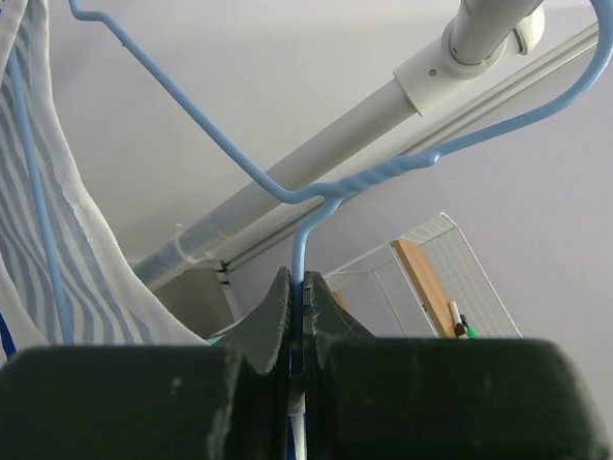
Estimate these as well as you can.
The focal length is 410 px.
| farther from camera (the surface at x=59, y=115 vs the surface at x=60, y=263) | The surface at x=59, y=115 |
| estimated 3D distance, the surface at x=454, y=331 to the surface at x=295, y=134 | 35 centimeters |
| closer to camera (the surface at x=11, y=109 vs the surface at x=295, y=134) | The surface at x=11, y=109 |
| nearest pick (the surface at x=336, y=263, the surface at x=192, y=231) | The surface at x=192, y=231 |
